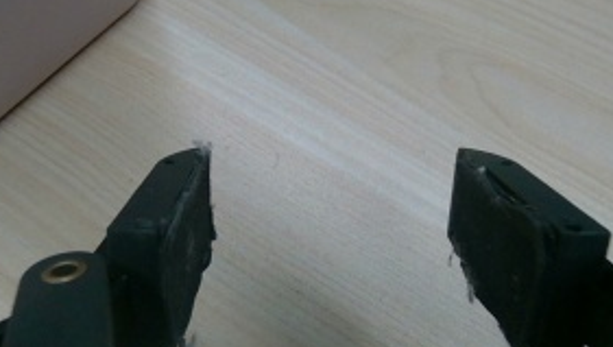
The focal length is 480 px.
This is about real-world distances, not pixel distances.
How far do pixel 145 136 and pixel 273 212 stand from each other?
1.99 inches

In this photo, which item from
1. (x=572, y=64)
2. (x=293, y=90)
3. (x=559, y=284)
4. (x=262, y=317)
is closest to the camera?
(x=559, y=284)

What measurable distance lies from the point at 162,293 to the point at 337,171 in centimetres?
9.5

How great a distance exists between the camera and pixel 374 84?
0.578 feet

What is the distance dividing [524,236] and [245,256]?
0.281 ft

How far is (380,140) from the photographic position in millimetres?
165

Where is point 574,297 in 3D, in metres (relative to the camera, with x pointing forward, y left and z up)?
(0.072, -0.040, -0.018)

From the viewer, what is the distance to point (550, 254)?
71 millimetres

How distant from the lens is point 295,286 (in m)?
0.140

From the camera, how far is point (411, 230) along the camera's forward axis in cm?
15.2

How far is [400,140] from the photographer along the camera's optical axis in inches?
6.55

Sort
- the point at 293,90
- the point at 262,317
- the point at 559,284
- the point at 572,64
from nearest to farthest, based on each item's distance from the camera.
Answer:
1. the point at 559,284
2. the point at 262,317
3. the point at 293,90
4. the point at 572,64

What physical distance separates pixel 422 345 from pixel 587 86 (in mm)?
125

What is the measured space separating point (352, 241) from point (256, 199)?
3.3cm

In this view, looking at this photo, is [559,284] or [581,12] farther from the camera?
[581,12]

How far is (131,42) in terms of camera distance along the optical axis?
0.173 m

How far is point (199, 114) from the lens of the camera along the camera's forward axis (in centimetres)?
16.2

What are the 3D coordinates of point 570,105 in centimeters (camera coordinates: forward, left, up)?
(18.2, -10.0, 2.6)

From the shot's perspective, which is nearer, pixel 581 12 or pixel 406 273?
pixel 406 273

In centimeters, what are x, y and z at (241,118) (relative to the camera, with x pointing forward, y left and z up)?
(16.3, 2.3, 1.9)

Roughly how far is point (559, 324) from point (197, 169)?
65mm

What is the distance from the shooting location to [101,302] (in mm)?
60

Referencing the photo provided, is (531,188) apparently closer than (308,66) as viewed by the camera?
Yes
